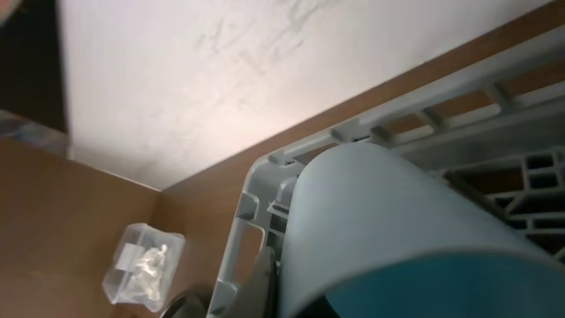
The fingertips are 181 mm off the tabletop.
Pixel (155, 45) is 250 mm above the tabletop.
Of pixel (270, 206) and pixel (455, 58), pixel (455, 58) is lower.
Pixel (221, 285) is 101 mm above the tabletop.
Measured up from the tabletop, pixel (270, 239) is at 58 mm.
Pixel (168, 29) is 243 mm above the tabletop.
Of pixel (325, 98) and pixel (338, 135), pixel (338, 135) is higher.
